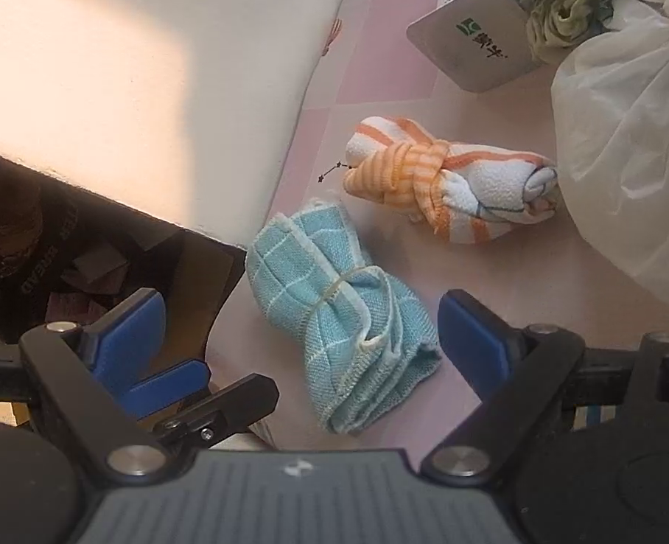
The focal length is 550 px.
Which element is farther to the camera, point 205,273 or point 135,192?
point 205,273

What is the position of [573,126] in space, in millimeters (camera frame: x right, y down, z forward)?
(87, -49, 182)

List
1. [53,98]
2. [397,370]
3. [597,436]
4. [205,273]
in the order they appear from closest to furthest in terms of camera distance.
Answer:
[597,436] < [397,370] < [53,98] < [205,273]

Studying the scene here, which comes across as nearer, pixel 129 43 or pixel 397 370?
pixel 397 370

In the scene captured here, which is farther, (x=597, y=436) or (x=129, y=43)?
(x=129, y=43)

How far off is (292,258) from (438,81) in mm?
138

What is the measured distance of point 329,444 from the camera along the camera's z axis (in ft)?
0.96

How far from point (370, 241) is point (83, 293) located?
46.4 centimetres

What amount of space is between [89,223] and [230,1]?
38.9 cm

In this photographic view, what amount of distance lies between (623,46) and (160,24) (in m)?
0.30

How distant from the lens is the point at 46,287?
652 millimetres

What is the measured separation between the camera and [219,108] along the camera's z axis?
0.38m

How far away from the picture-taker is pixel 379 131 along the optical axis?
0.972ft

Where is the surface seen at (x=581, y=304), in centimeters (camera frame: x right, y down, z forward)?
(10.6, 1.7, 22.2)

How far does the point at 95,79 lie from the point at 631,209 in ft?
1.04

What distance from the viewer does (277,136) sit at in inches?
16.52

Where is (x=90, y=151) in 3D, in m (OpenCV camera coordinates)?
(-0.160, -0.075, 0.334)

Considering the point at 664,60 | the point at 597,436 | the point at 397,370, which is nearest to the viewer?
the point at 597,436

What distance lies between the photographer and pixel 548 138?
25.0cm

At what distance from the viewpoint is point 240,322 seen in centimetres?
38.6

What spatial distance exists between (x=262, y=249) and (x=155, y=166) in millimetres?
111

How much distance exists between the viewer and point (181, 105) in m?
0.36

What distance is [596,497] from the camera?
5.4 cm
